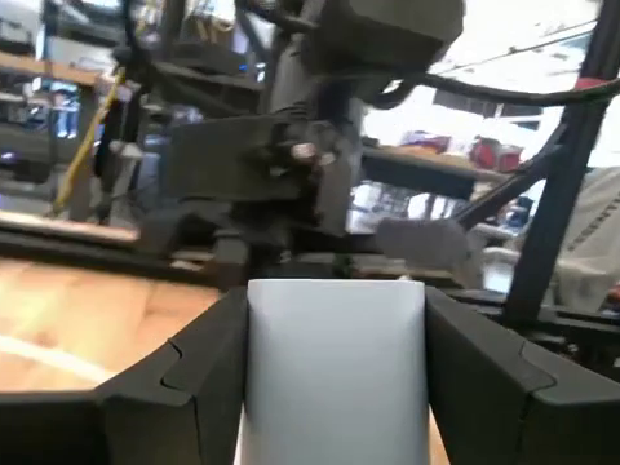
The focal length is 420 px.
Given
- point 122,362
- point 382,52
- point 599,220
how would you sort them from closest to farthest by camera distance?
point 382,52 < point 122,362 < point 599,220

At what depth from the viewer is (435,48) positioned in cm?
18.2

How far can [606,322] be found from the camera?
61.4 centimetres

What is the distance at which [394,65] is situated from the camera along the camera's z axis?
185 millimetres

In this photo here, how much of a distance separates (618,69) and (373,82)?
1.498 feet

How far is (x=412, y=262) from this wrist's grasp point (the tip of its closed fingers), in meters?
0.09

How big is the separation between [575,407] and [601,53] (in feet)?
1.89

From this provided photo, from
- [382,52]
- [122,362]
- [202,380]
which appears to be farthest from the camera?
[122,362]

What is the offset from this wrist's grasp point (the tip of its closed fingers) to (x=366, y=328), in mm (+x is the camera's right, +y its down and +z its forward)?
(6, 1, -20)

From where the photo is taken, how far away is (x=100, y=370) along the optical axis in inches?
11.02

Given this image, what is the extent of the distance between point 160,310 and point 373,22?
1.024 feet

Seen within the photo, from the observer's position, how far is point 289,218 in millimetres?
202

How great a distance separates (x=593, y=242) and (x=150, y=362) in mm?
1488

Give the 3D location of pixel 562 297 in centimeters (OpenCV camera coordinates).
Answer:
(68.7, 17.8, 115.8)

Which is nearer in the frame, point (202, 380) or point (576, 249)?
point (202, 380)

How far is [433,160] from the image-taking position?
884 millimetres

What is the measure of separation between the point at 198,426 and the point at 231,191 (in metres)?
0.13

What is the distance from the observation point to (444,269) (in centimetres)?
18.0

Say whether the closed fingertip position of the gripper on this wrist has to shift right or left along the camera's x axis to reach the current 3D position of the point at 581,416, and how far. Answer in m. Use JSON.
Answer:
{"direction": "right", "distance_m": 0.027}

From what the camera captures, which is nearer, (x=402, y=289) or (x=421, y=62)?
(x=402, y=289)

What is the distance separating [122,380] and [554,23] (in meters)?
5.01

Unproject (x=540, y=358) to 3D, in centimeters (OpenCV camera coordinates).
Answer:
(3.7, 2.0, 6.9)

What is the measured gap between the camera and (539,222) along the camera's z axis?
0.52m

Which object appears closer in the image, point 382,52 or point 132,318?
point 382,52

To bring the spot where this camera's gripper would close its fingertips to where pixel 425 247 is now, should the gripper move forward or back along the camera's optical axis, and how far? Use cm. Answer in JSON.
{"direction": "forward", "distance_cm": 7.7}

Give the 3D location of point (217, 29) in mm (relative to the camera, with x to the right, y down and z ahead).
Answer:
(-182, -399, 814)

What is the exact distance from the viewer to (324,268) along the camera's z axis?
213 mm
